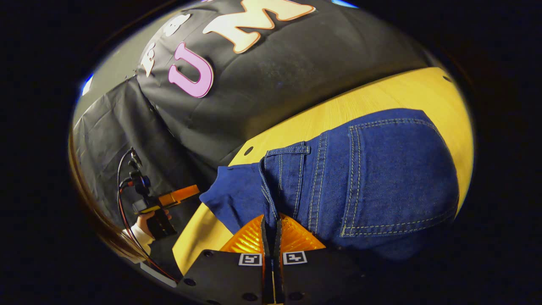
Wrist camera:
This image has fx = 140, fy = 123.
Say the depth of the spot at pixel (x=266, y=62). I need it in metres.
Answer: Approximately 0.325 meters
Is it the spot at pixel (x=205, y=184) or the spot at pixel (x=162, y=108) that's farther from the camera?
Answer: The spot at pixel (x=205, y=184)
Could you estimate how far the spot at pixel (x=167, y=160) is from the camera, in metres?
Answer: Approximately 0.768 meters
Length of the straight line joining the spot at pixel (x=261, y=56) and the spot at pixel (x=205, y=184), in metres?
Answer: Approximately 0.984 meters
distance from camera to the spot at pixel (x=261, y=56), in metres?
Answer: Approximately 0.311 meters
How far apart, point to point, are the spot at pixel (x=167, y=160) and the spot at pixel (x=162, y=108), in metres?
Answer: Approximately 0.411 meters
